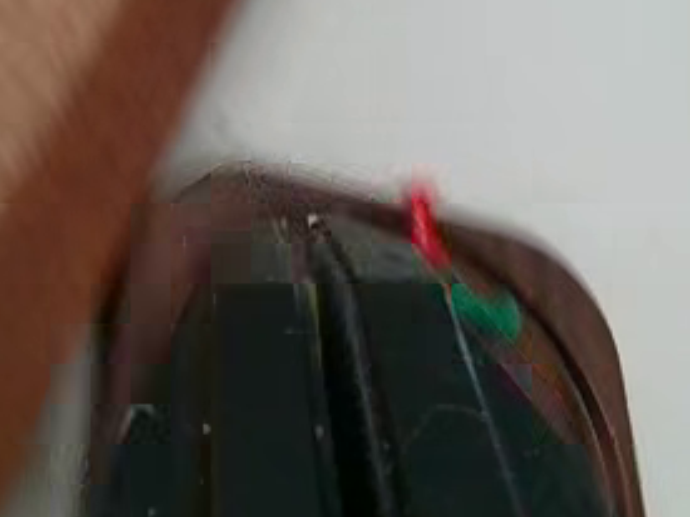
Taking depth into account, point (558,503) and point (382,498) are 0.4 in apart.
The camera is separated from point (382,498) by 2.4 in.
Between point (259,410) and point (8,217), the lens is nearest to point (259,410).
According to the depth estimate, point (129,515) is 2.4 in from the camera.
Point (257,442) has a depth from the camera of 2.5 in.
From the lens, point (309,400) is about 2.6 in away.
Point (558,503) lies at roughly 2.5 in from the camera.
